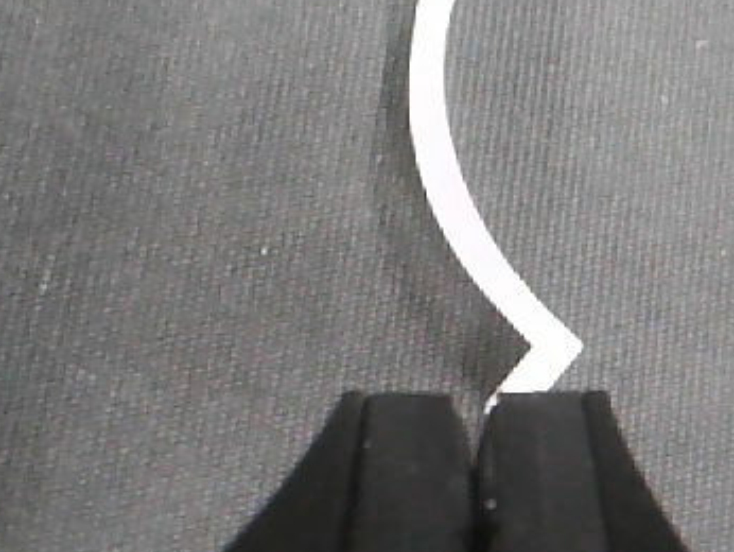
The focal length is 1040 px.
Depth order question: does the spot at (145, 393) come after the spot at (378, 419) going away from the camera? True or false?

true

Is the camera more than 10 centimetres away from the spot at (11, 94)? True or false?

true

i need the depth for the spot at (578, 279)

22.9 centimetres

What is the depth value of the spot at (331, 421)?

10.4 centimetres

